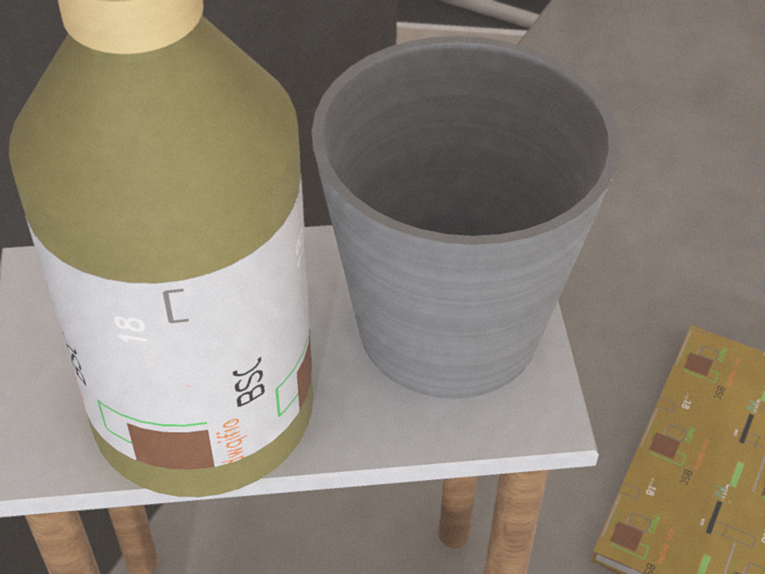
Judging by depth only, is point (644, 463) nearer to the viewer than the cup near (460, 174)?

no

How much further away from here is point (710, 473) than point (96, 501), in centimeters? Digits only.

23.7

Point (658, 512) or point (431, 461), which one's closer?

point (431, 461)

Tell me the distance from the camera to point (732, 342). Use centimeters. Digits only.

63.9

distance from camera to point (650, 431), in centimeters? Digits only.

60.2

